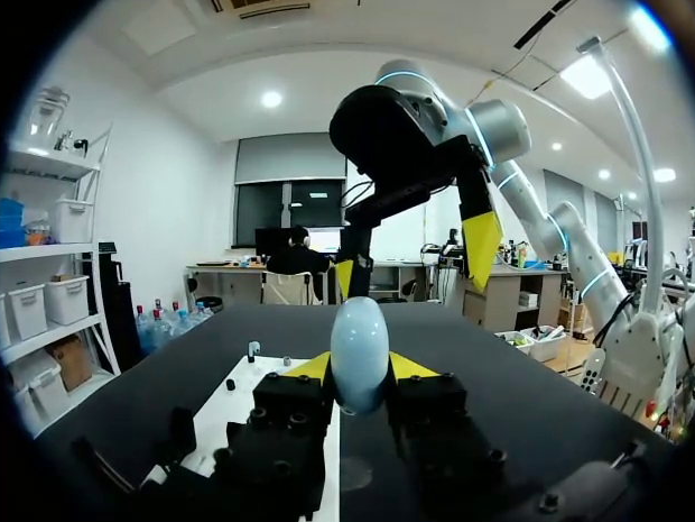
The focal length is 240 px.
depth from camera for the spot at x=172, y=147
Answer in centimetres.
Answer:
~178.6 centimetres
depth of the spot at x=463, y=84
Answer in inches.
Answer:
~58.3 inches
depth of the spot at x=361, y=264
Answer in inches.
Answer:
~7.3 inches
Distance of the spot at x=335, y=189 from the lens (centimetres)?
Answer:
~303.2 centimetres
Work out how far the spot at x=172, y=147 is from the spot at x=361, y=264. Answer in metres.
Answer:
~2.765 metres
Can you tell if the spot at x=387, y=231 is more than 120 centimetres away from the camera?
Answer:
Yes
